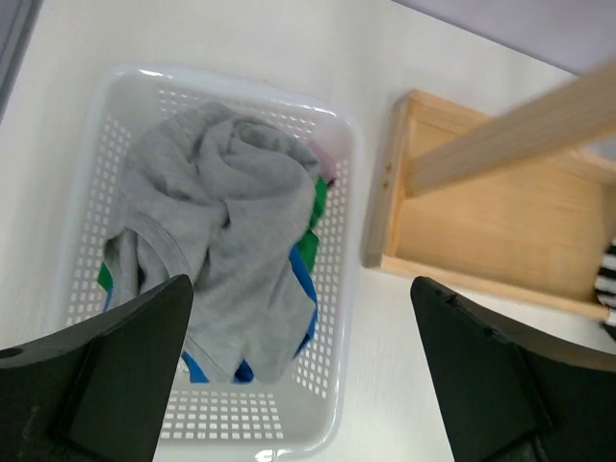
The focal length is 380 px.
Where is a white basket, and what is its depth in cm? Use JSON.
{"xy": [221, 423], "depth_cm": 35.2}
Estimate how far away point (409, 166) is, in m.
0.462
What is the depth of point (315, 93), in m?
0.496
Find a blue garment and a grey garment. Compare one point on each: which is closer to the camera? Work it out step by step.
Blue garment: at (244, 375), depth ≈ 35.9 cm
Grey garment: at (215, 201), depth ≈ 28.7 cm
Compare the depths: 28.7 < 35.9
Closer to the camera: grey garment
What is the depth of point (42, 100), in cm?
41.0
